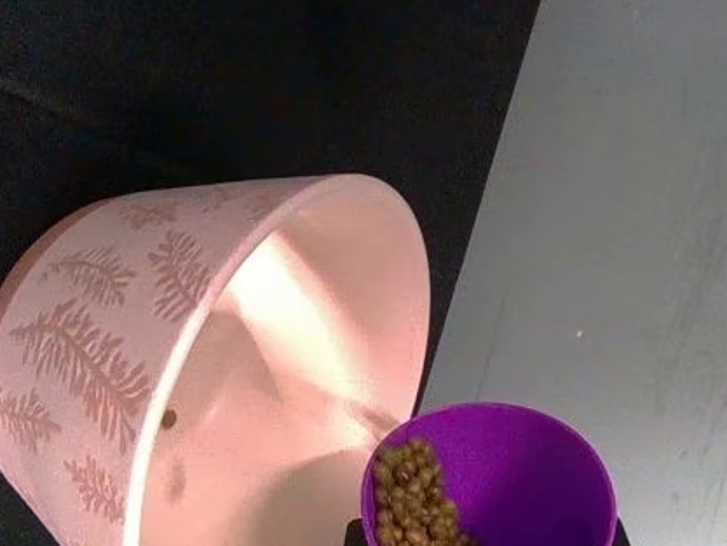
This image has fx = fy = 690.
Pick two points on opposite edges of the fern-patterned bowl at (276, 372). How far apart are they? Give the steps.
Actual size ≈ 12.1 cm
Opposite edges: (55, 538), (398, 195)
Size in pixels = sqrt((398 - 55)^2 + (538 - 195)^2) = 485 px
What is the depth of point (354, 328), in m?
0.245
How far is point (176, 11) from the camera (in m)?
0.207
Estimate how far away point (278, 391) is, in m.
0.252
